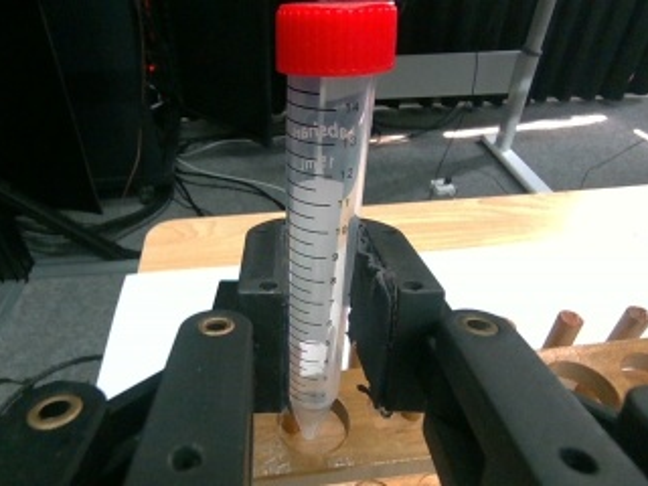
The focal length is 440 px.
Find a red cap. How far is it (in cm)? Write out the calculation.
Location: (335, 35)
Opposite edges: (276, 39), (395, 39)
Size in pixels = 395 - 276 = 119 px
Physical size: about 1.9 cm
Distance from the camera = focal length * physical size / size in pixels = 440 * 1.9 / 119 = 7.0 cm
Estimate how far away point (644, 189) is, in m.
0.436
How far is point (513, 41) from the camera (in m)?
1.898
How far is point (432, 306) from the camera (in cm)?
7.3
